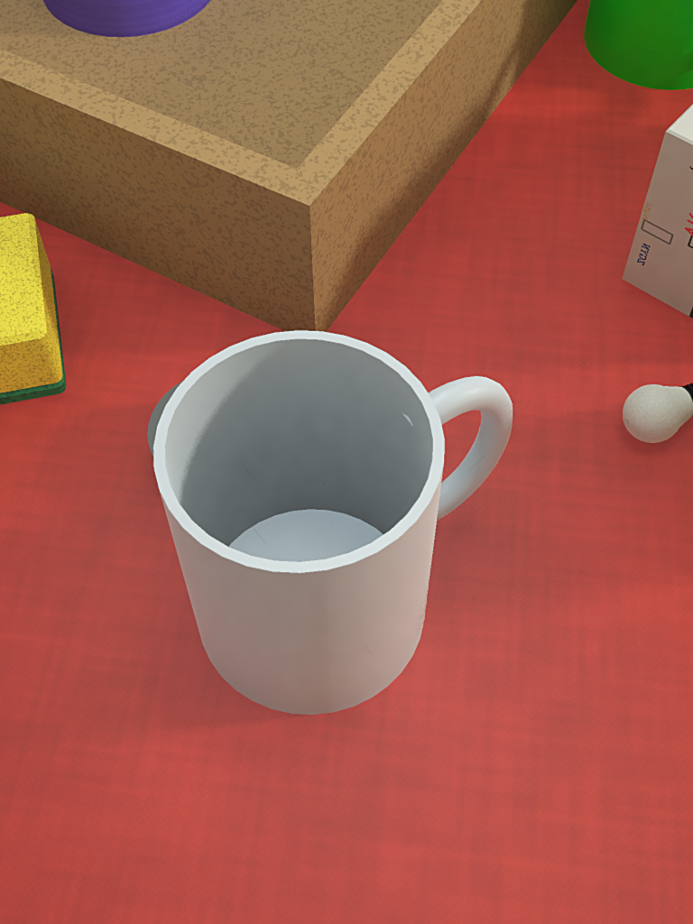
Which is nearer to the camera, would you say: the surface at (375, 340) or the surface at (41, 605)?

Closer: the surface at (41, 605)

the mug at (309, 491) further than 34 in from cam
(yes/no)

no

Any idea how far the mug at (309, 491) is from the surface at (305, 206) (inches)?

Just about 3.8 in.

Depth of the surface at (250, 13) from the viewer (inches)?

Depth: 21.8 in.

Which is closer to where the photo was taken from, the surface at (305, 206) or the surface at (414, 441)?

I'd say the surface at (414, 441).

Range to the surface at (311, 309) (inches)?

16.7 in, roughly.

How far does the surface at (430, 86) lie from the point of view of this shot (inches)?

Somewhere near 17.0 in.

